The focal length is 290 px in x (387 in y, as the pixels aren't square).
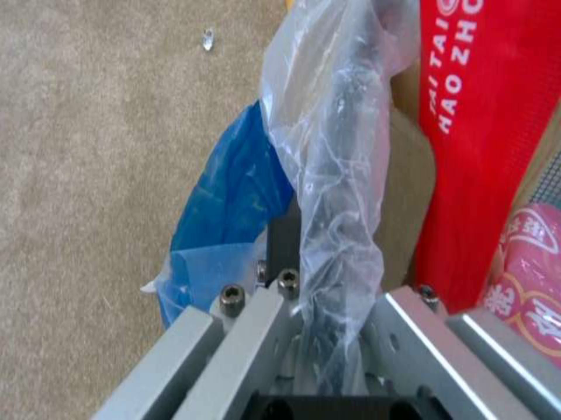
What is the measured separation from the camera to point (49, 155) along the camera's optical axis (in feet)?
1.410

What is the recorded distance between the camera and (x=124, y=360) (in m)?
0.361

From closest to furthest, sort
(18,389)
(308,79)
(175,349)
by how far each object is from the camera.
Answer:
(175,349), (308,79), (18,389)

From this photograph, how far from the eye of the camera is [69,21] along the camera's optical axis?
512 mm

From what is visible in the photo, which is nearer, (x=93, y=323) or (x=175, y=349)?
(x=175, y=349)

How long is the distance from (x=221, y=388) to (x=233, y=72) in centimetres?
51.9

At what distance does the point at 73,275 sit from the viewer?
1.259 ft

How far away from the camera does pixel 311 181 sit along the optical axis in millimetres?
101

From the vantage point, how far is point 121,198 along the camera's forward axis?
42.5 cm

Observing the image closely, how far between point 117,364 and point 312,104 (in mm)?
370

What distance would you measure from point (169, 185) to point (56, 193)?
0.524 feet

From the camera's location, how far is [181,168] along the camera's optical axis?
45.2 cm

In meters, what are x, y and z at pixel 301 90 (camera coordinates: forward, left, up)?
(0.126, -0.010, 0.041)

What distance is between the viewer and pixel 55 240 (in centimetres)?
39.4

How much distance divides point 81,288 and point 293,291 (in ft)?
1.294

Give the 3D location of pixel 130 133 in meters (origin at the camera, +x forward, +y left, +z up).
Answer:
(0.459, 0.242, 0.096)

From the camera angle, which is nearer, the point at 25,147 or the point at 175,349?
the point at 175,349

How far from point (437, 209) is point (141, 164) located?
0.435 meters

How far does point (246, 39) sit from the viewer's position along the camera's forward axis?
55.3 centimetres

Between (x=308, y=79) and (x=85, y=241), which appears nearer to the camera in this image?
(x=308, y=79)

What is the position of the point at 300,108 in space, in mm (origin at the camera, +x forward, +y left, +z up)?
(126, -9, 35)

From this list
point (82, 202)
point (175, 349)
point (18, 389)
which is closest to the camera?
point (175, 349)

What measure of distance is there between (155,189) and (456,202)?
416mm
